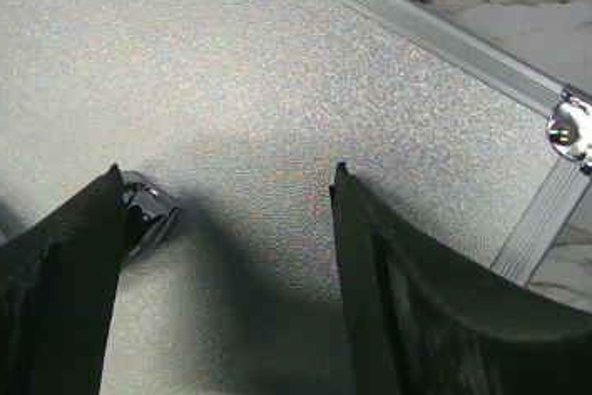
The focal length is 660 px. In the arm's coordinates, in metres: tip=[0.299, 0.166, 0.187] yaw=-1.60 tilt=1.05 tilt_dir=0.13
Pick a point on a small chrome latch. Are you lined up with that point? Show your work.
Small chrome latch: pixel (586, 128)
Spot straight below the gripper: (236, 193)
Gap right in the image ≈ 0.077 m
Gap up in the image ≈ 0.012 m
Image right, in the arm's axes = (cos(yaw), sin(yaw)) = (cos(-1.60), sin(-1.60)) = (-0.029, -1.000)
Image up, in the arm's axes = (-sin(yaw), cos(yaw)) = (1.000, -0.029)
Move = gap right × image right + gap up × image up = 0.077 × (-0.029, -1.000) + 0.012 × (1.000, -0.029) = (0.010, -0.077) m
Goal = tip + move = (0.299, 0.166) + (0.010, -0.077) = (0.309, 0.089) m
Distance to move = √(0.010² + (-0.077)²) = 0.078 m
Lined up (within 0.02 m)? 0.078 ≥ 0.02, so no
